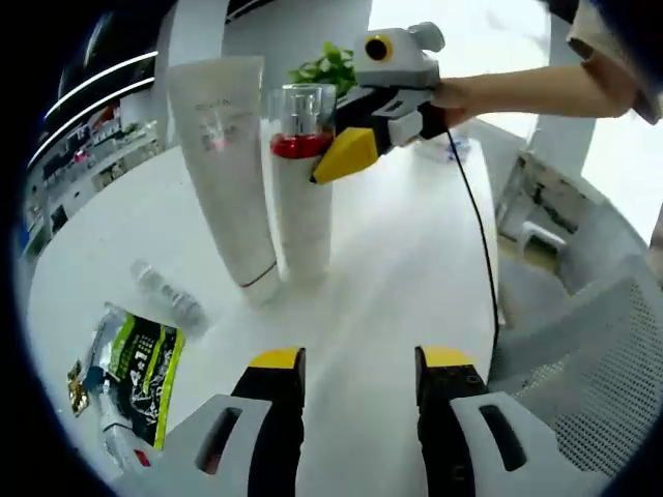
In terms of distance to the camera, which is greater: the surface at (384,235) or the surface at (253,124)?
1) the surface at (253,124) 2) the surface at (384,235)
2)
Now find how far the surface at (384,235) is from the surface at (303,132).
1) 80.3 cm 2) 37.4 cm 3) 17.4 cm
3)
Which lies at a shorter distance from the camera: the surface at (505,125) or the surface at (470,236)?
1) the surface at (505,125) 2) the surface at (470,236)
2)
What's the camera depth reading for the surface at (303,132)?
1) 11.8 cm 2) 20.9 cm
1)
the depth at the surface at (368,425)?
1) 11.5 cm 2) 16.5 cm
1)
Estimate, in the real 3D scene, the distance from the surface at (470,236) to the surface at (505,125).
1) 137.9 cm 2) 195.1 cm
2)
What's the depth of the surface at (173,239) in this frame?
1) 12.7 cm 2) 22.7 cm 3) 4.0 cm 4) 7.1 cm
2)
